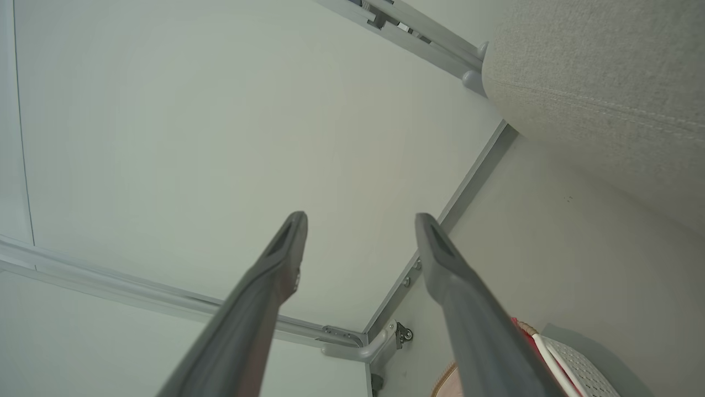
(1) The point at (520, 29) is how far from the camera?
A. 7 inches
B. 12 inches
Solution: B
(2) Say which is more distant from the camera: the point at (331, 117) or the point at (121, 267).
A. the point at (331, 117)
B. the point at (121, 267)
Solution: B
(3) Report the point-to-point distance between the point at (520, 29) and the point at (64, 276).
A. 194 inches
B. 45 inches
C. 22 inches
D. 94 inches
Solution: B
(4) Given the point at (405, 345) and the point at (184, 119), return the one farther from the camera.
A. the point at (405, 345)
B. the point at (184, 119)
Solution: A
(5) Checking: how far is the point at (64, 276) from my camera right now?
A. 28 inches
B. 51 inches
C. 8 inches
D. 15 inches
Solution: A
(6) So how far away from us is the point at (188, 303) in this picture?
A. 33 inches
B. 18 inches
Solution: A
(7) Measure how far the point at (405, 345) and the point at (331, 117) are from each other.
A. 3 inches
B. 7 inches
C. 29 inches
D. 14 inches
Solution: C
